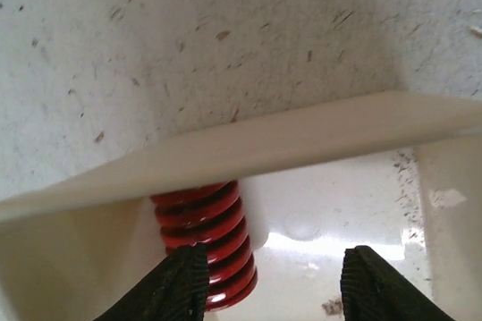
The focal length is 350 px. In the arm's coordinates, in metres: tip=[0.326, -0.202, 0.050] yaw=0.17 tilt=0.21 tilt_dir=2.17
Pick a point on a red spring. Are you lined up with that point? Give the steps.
Red spring: pixel (205, 215)
Going straight down, the gripper lands at: (288, 204)
Offset right in the image ~ -0.024 m
Offset up in the image ~ 0.008 m, after correcting for the viewing angle (in raw pixels, the point is below the landing spot)
Image right, in the arm's axes = (cos(yaw), sin(yaw)) = (cos(0.17), sin(0.17)) = (0.986, 0.169)
Image up, in the arm's axes = (-sin(yaw), cos(yaw)) = (-0.169, 0.986)
Move = offset right * image right + offset up * image up = -0.024 * (0.986, 0.169) + 0.008 * (-0.169, 0.986) = (-0.025, 0.004) m
Target = tip + move = (0.326, -0.202) + (-0.025, 0.004) = (0.301, -0.198) m
Length of the move = sqrt((-0.025)**2 + 0.004**2) = 0.025 m
Lined up (within 0.02 m)? 0.025 >= 0.02, so no
